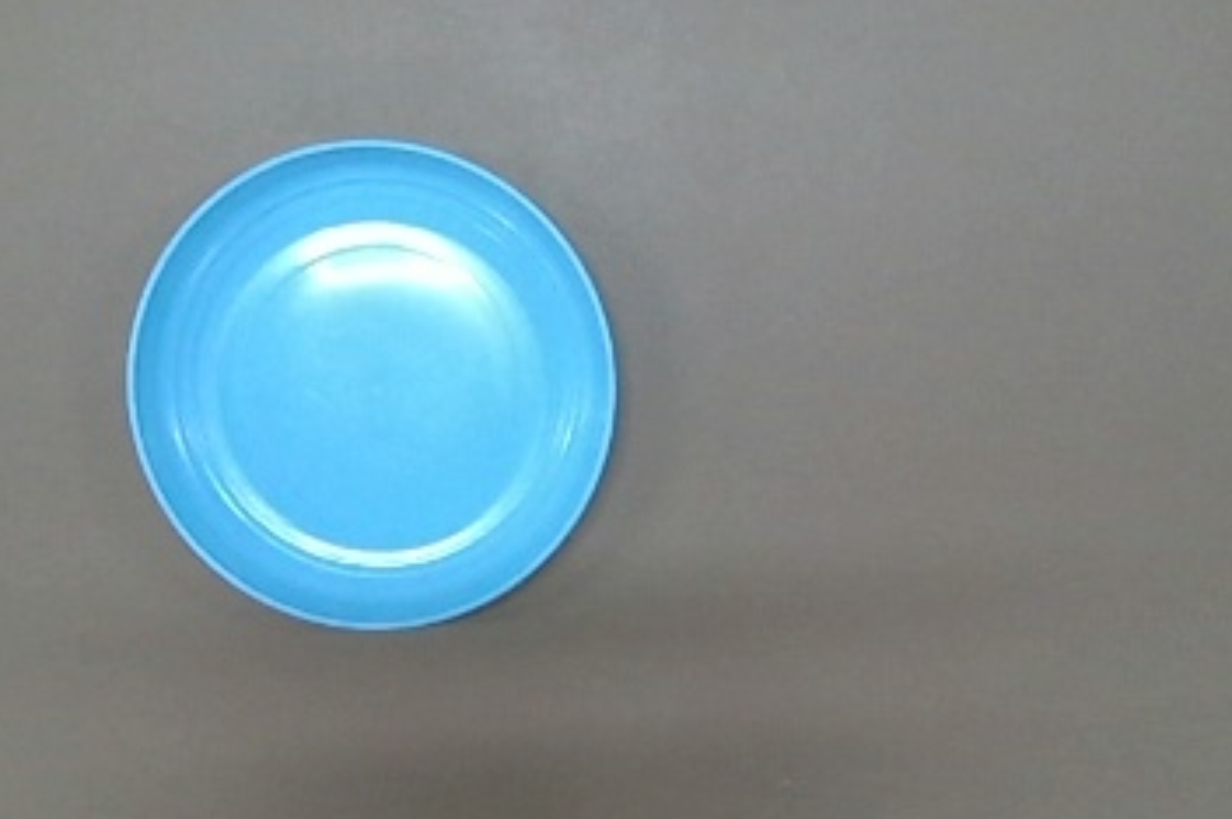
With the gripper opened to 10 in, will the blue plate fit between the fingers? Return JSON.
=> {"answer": true}
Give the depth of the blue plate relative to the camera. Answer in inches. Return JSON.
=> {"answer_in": 22.1}
